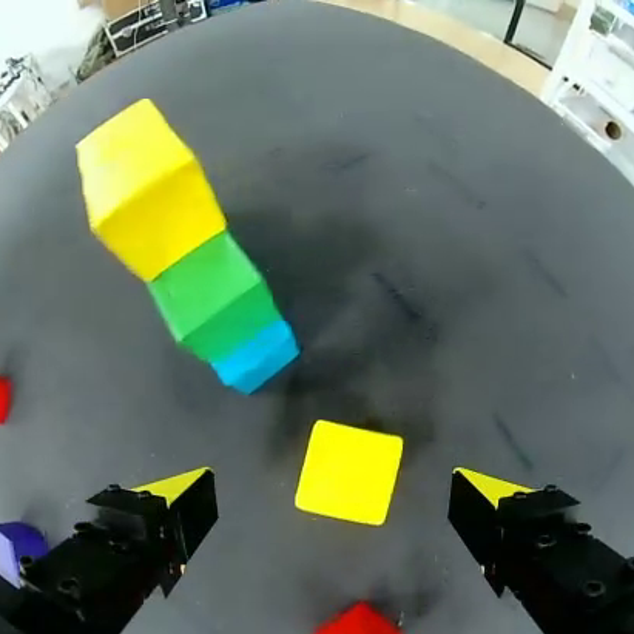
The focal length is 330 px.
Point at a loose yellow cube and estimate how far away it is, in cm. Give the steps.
Location: (349, 474)
Edge pixels: (303, 464), (395, 483)
Apparent size = √((395 - 303)² + (483 - 464)²) = 94 px
True size ≈ 3.0 cm
Depth = focal length · true size / apparent size = 330 · 3.0 / 94 = 10.5 cm
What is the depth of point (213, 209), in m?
0.081
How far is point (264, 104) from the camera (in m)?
0.191
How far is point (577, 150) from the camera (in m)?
0.192
